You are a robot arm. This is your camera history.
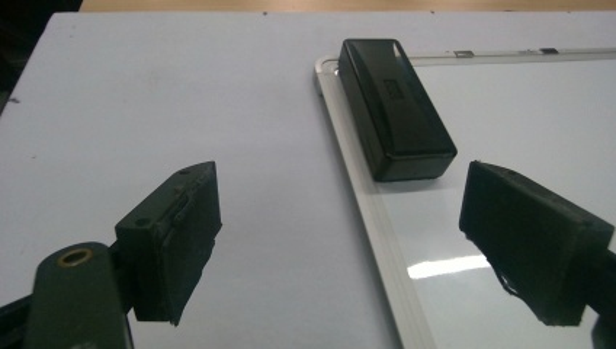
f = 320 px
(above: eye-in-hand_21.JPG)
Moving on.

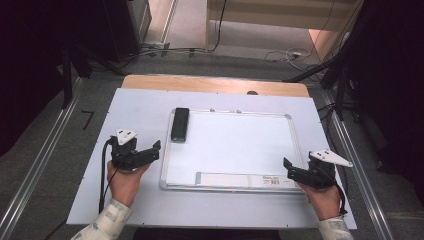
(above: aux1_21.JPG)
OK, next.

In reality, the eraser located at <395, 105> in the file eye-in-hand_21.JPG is 5.3 centimeters wide.
